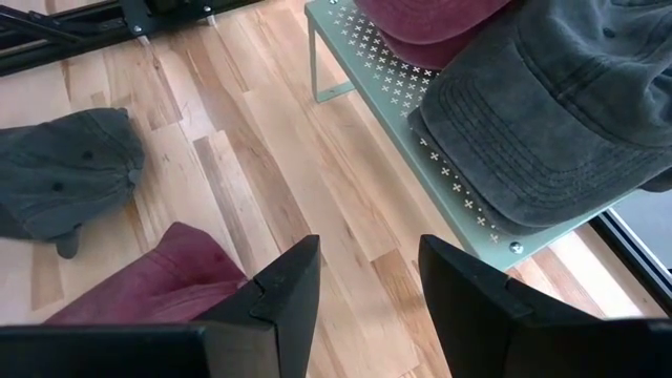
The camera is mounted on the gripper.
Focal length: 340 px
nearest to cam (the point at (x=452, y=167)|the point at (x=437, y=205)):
The point at (x=452, y=167)
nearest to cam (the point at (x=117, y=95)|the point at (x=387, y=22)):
The point at (x=387, y=22)
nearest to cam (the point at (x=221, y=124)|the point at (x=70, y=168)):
The point at (x=70, y=168)
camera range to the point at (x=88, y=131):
40 centimeters
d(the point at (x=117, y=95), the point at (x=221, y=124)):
16 centimeters
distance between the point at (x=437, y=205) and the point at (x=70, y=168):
41 centimeters
